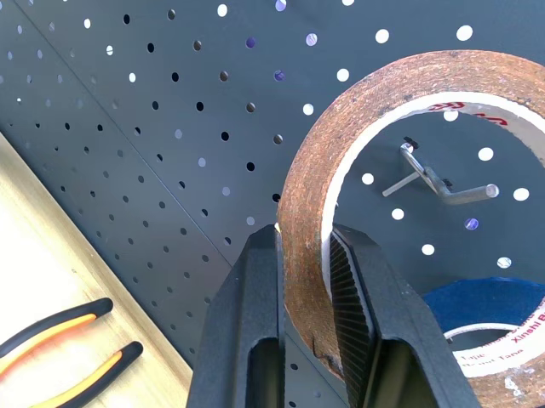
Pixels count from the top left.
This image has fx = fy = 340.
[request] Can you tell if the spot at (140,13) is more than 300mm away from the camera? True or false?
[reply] False.
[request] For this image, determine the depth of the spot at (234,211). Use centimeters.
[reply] It's 20.8cm away.
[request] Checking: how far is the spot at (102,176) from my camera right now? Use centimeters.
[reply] Around 25.7cm.
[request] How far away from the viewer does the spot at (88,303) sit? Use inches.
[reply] 9.6in, roughly.
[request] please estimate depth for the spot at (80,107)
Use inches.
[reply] Roughly 9.5in from the viewpoint.
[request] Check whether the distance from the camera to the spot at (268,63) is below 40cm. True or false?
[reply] True.
